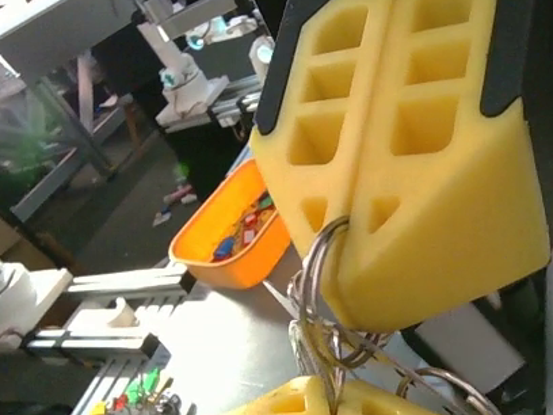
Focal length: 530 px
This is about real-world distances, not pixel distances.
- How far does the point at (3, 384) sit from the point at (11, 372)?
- Roughly 6.0 centimetres.
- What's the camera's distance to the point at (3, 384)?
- 238.9 centimetres from the camera.
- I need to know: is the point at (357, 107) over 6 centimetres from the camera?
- Yep
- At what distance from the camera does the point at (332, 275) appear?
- 7.9 centimetres or so.
